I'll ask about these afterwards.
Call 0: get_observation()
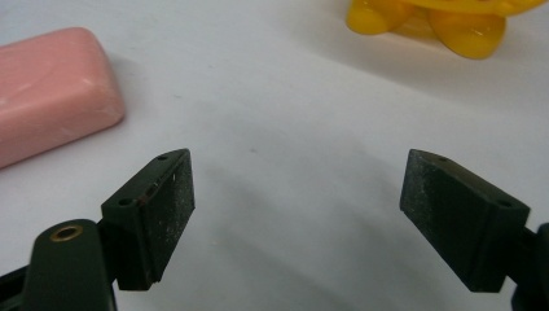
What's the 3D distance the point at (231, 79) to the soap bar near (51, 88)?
~8 centimetres
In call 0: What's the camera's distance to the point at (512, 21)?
~18 centimetres
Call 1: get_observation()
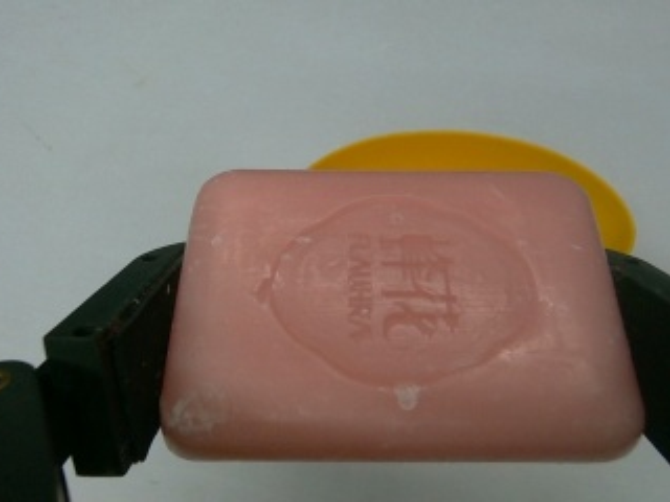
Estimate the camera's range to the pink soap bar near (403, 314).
~7 centimetres
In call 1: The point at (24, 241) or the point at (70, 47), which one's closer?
the point at (24, 241)
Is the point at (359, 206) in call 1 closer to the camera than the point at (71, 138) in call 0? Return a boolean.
true
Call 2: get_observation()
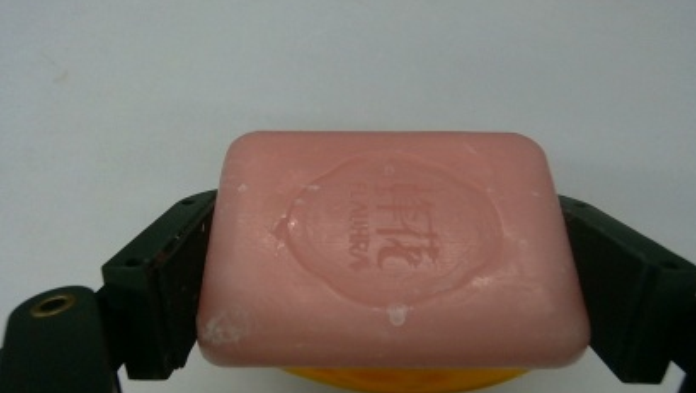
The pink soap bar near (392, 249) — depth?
~7 centimetres
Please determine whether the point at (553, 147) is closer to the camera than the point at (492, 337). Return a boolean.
false
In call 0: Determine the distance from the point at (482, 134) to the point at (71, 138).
~20 centimetres
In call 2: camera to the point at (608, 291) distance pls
~7 centimetres
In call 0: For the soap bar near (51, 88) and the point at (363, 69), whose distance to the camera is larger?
the point at (363, 69)
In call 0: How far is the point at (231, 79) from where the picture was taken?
~16 centimetres
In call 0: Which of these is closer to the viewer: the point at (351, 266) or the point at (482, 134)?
the point at (351, 266)
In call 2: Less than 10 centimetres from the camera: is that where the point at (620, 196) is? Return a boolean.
false
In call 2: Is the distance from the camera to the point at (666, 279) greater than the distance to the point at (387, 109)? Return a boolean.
false
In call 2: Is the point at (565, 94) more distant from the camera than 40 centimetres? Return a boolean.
false
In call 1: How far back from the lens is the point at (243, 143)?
~27 centimetres
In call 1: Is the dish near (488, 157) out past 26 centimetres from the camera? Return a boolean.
false
